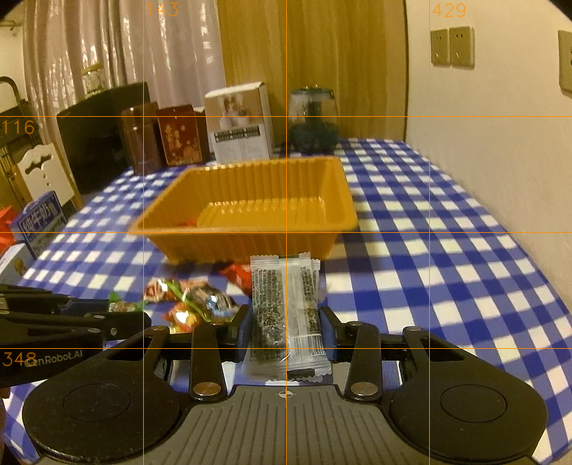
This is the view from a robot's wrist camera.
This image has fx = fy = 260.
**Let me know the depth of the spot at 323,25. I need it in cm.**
51.4

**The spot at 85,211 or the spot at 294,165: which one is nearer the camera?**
spot at 294,165

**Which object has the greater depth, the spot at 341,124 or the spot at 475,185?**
spot at 341,124

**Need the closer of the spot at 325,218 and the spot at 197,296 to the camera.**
spot at 197,296

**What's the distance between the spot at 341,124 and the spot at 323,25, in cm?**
29.4

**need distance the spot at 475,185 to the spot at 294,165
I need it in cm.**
34.8

